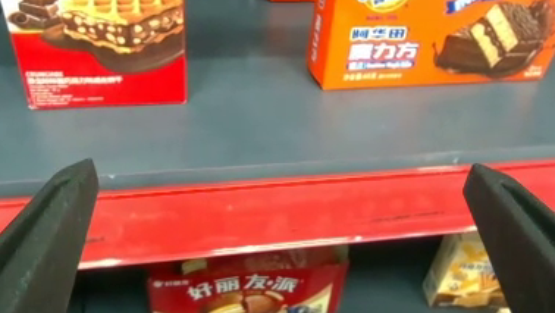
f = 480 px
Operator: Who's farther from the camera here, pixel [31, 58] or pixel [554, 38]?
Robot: pixel [554, 38]
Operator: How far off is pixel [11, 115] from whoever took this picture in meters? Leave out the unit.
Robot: 0.283
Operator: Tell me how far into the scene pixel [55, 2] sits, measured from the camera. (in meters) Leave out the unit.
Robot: 0.256
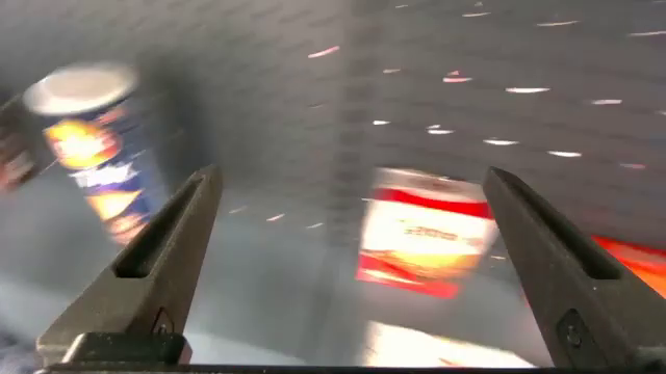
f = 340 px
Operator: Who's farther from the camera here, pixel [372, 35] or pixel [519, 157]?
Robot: pixel [519, 157]
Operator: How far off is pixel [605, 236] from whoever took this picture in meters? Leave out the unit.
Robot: 0.431
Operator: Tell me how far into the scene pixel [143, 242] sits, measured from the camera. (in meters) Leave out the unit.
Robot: 0.082
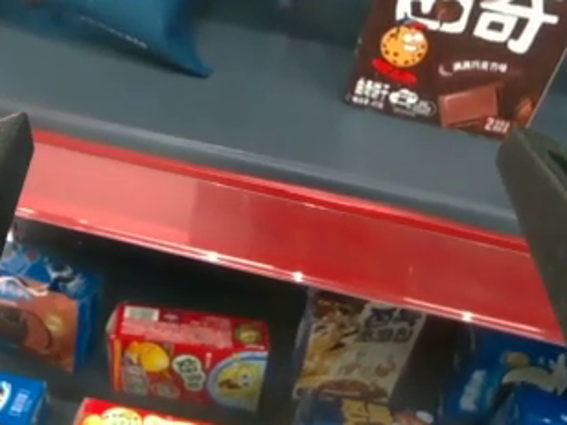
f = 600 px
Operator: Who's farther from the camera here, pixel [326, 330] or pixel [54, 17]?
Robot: pixel [326, 330]
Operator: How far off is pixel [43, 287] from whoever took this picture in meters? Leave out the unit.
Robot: 0.589
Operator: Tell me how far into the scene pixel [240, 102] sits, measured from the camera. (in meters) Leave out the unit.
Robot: 0.303
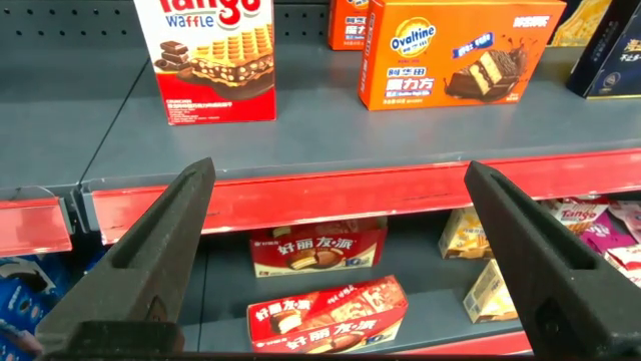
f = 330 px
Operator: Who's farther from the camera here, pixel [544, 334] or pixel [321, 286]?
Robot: pixel [321, 286]
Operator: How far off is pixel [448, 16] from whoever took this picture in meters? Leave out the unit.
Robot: 0.278
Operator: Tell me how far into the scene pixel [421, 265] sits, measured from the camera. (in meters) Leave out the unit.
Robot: 0.673
